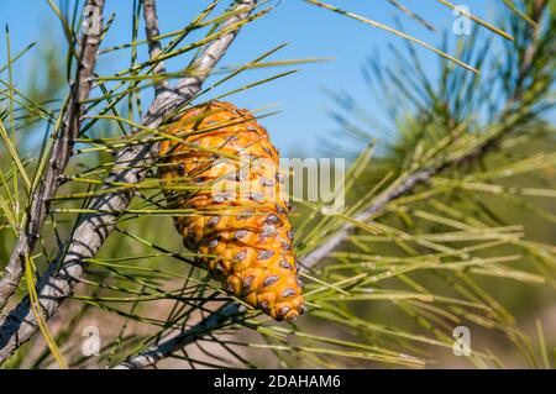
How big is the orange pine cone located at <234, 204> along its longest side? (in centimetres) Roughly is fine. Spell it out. Ten centimetres
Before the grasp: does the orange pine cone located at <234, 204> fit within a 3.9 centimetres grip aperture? No
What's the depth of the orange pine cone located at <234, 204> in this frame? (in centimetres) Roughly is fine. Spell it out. Forty-three centimetres
